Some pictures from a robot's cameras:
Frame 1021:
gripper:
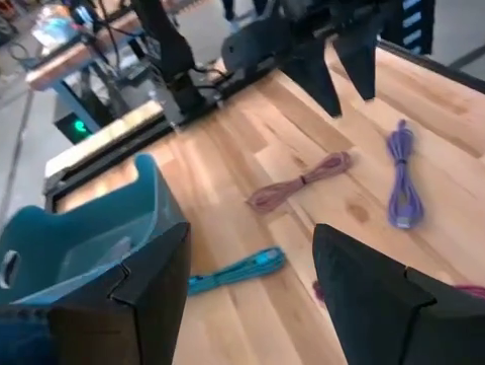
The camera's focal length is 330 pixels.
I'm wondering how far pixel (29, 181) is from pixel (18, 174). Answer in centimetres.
26.2 centimeters.
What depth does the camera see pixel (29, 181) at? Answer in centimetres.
264.1 centimeters.
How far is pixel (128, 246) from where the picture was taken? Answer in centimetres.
52.0 centimeters.
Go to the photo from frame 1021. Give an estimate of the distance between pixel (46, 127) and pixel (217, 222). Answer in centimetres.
346.5 centimeters.
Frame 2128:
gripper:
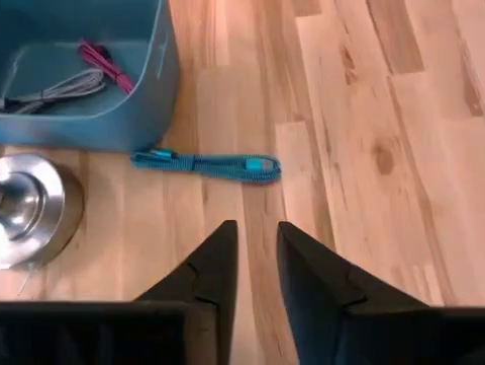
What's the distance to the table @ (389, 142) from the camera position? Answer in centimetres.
36.2 centimeters.
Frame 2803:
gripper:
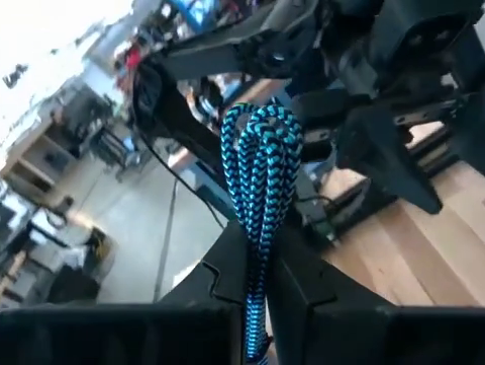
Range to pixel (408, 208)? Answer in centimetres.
55.4 centimeters.
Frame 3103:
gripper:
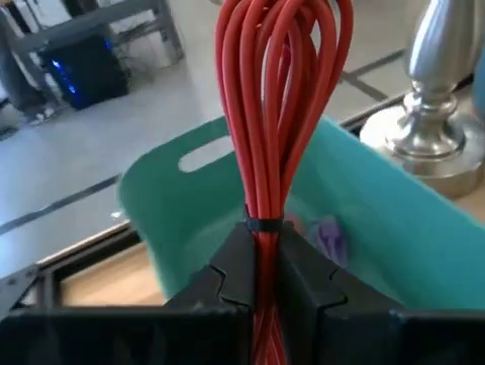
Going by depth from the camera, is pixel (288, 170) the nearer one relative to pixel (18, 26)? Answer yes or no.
Yes.
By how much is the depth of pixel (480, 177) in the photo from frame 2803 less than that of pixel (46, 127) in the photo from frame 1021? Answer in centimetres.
276.9 centimeters.
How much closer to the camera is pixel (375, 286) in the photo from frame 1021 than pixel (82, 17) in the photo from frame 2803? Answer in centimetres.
453.8 centimeters.
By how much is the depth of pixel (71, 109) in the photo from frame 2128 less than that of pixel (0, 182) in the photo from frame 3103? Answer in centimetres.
159.2 centimeters.
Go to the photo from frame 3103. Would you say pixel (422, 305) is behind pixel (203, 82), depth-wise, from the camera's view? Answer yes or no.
No.
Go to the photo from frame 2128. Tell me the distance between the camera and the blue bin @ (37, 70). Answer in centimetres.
43.2 centimeters.
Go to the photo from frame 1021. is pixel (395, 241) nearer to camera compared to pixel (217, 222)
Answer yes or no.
Yes.
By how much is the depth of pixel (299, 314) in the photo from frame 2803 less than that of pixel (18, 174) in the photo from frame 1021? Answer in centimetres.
273.0 centimeters.
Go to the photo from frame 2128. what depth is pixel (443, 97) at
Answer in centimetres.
37.1 centimeters.
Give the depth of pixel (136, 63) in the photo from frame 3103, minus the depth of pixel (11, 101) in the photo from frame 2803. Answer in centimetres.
-172.7 centimeters.
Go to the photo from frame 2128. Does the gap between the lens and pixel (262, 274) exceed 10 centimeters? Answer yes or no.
Yes.
